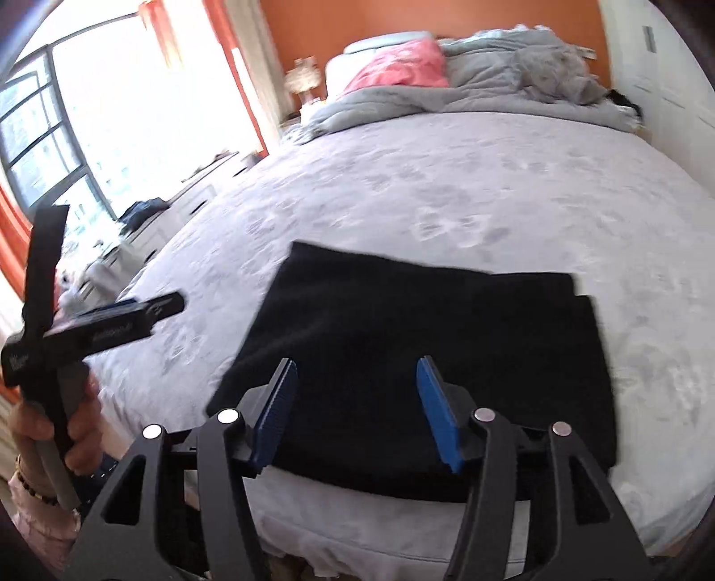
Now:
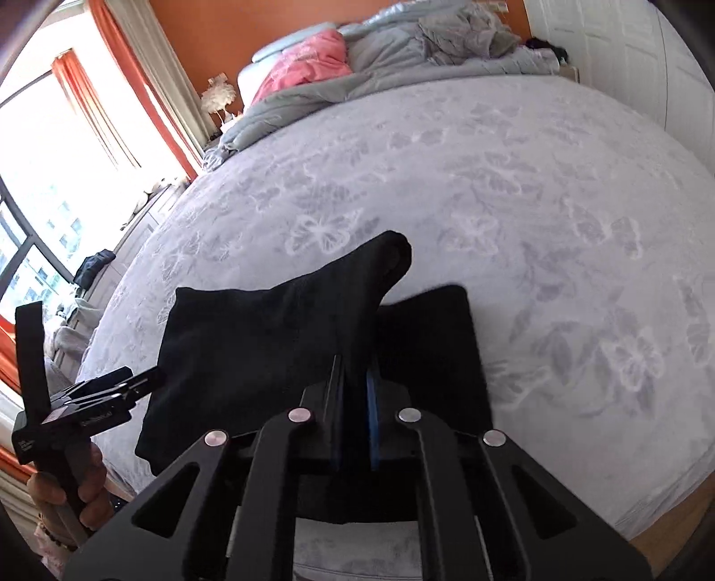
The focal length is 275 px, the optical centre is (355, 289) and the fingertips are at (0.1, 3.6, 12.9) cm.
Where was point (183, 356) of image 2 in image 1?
[310, 311]
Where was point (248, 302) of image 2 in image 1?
[393, 272]
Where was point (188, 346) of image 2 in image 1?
[320, 302]
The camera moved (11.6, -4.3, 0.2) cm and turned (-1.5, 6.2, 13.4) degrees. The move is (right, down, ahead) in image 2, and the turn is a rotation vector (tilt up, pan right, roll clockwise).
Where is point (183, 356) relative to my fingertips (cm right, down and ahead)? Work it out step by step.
Match in image 1: (310, 311)
Lens distortion: too large to triangulate
Depth ≈ 23.8 cm
Right of the camera ≈ -17.7 cm
Down from the camera ≈ 7.0 cm
Offset = (right, down, depth) − fingertips = (-17.7, 7.0, 23.8) − (0.1, 3.6, 12.9) = (-17.8, 3.4, 10.9) cm
If I closed now, would that point be between the fingertips? no
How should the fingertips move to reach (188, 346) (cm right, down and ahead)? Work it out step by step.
Match in image 1: (320, 302)
Lens distortion: too large to triangulate
Depth ≈ 24.3 cm
Right of the camera ≈ -17.3 cm
Down from the camera ≈ 5.9 cm
Offset = (right, down, depth) − fingertips = (-17.3, 5.9, 24.3) − (0.1, 3.6, 12.9) = (-17.4, 2.3, 11.4) cm
If I closed now, would that point be between the fingertips? no
